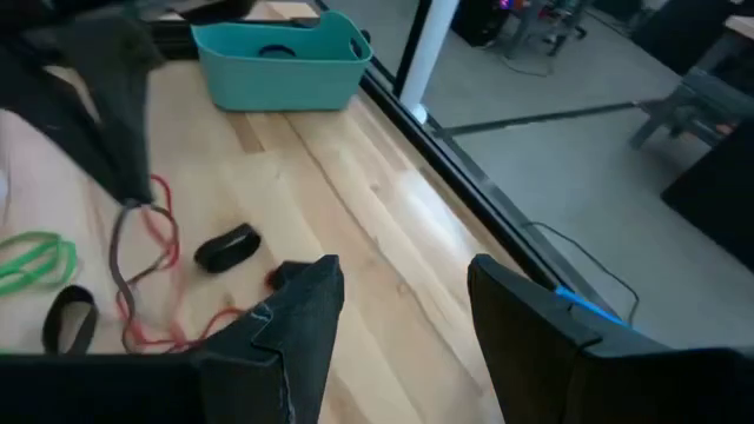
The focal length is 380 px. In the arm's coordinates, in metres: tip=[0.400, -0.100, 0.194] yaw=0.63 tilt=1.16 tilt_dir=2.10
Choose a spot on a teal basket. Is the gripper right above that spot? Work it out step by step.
Teal basket: pixel (278, 68)
Where the gripper would land: below the picture
Offset right in the picture ≈ -0.094 m
Offset up in the picture ≈ 0.342 m
Picture right, in the arm's axes = (cos(yaw), sin(yaw)) = (cos(0.63), sin(0.63)) = (0.808, 0.589)
Picture up, in the arm's axes = (-sin(yaw), cos(yaw)) = (-0.589, 0.808)
Move = offset right · picture right + offset up · picture up = -0.094 · (0.808, 0.589) + 0.342 · (-0.589, 0.808) = (-0.277, 0.221) m
Target = tip + move = (0.400, -0.100) + (-0.277, 0.221) = (0.123, 0.121) m
Length of the move = √((-0.277)² + 0.221²) = 0.354 m
Lined up (within 0.02 m)? 0.354 ≥ 0.02, so no
